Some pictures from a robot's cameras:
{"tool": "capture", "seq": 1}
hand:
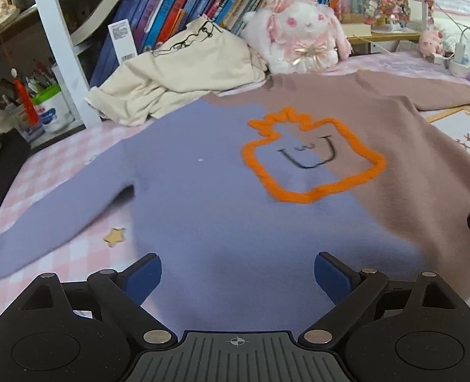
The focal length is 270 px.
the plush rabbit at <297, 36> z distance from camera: 0.452 m.
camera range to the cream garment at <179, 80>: 0.476 m.
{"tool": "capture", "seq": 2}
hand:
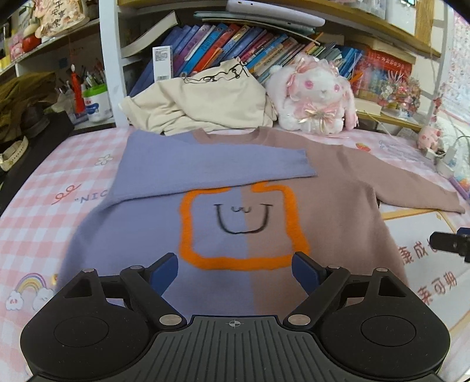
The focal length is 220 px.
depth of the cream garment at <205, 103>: 0.436 m.
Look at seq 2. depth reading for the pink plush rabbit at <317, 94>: 0.388 m.
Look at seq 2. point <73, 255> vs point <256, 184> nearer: Point <73, 255>.
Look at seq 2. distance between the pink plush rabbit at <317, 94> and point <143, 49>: 0.415 m.
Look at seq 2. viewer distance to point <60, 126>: 0.425 m.
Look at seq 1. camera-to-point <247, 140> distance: 0.337 m.
